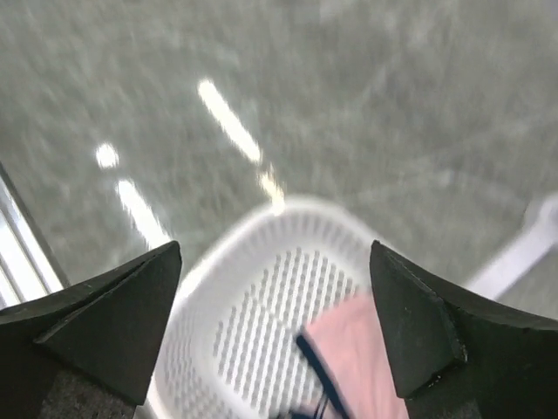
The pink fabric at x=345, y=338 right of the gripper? yep
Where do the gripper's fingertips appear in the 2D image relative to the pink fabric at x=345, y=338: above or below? above
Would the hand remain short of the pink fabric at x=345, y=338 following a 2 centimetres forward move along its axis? yep
